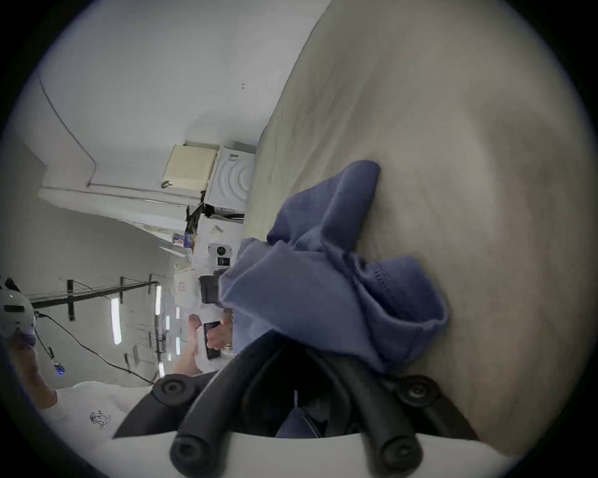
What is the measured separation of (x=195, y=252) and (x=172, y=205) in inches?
49.31

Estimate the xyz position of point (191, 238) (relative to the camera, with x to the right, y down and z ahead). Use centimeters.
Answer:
(-78.6, -0.9, 114.6)

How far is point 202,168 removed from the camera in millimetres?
1348

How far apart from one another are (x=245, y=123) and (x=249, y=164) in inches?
14.06

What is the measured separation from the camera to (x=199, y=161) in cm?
134.1

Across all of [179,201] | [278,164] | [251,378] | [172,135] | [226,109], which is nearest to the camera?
[251,378]

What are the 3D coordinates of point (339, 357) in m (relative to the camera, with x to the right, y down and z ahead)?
(0.017, 0.051, 0.064)

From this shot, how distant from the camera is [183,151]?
1288mm

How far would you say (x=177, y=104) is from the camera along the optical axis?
0.883 metres

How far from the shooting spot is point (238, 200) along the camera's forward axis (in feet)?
4.230

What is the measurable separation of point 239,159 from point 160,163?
1.293 metres

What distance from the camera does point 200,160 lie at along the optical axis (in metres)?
1.345

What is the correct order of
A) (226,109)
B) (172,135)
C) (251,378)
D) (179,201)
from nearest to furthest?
(251,378) < (226,109) < (172,135) < (179,201)

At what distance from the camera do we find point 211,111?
1028 mm

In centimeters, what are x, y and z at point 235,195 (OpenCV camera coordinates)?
(-49.2, -33.7, 128.7)

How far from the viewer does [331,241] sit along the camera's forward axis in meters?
0.108

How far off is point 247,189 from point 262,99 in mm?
703

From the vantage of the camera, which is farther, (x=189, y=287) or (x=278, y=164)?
(x=278, y=164)

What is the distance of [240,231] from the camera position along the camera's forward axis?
125.4 centimetres

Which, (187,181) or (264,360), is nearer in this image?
(264,360)

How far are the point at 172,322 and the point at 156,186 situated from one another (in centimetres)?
347.8

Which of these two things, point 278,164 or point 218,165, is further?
point 218,165

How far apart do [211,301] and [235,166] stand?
1.374 meters
